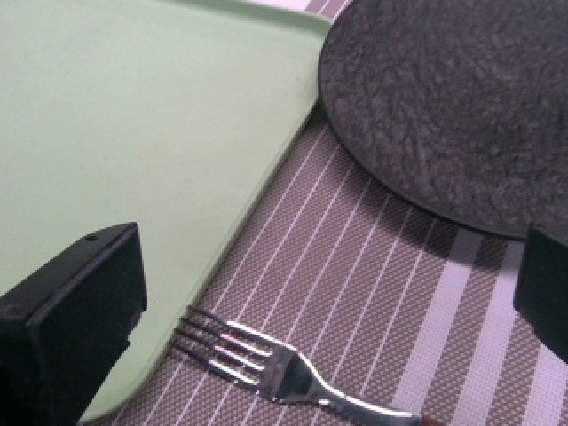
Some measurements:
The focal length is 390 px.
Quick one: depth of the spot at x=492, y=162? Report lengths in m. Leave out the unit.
0.188
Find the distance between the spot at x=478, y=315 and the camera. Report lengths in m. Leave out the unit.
0.167
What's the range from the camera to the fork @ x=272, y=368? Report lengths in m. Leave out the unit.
0.168
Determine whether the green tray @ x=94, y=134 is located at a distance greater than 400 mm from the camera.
no
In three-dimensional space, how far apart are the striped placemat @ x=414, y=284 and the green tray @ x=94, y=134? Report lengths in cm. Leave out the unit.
21.4
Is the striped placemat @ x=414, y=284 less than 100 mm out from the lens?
no
